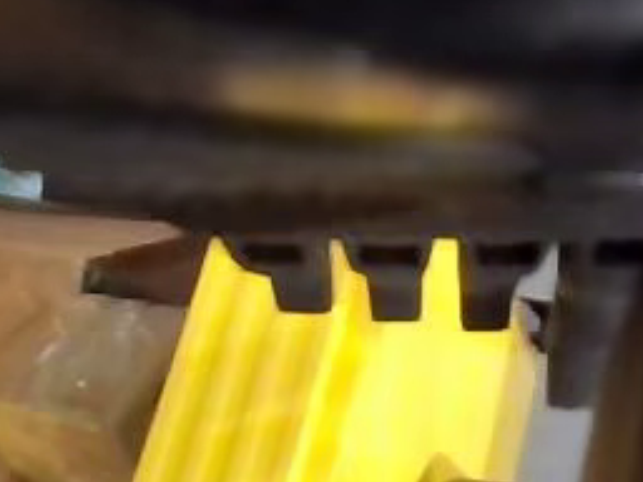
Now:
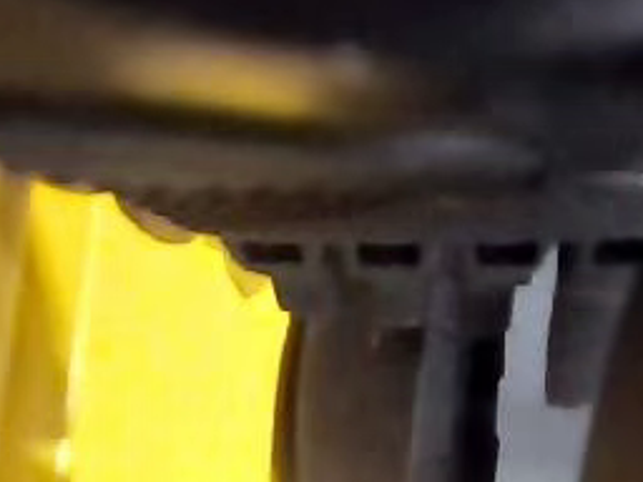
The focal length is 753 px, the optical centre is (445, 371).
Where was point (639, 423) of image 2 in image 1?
on the gripper
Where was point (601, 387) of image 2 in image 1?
on the gripper
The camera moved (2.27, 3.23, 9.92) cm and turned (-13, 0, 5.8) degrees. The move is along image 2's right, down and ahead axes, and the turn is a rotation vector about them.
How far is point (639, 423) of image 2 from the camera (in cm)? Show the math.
In image 1: it moves with the camera, so can't triangulate
Estimated depth ≈ 6.3 cm
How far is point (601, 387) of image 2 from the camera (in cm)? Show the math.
In image 1: it moves with the camera, so can't triangulate
Estimated depth ≈ 7.1 cm
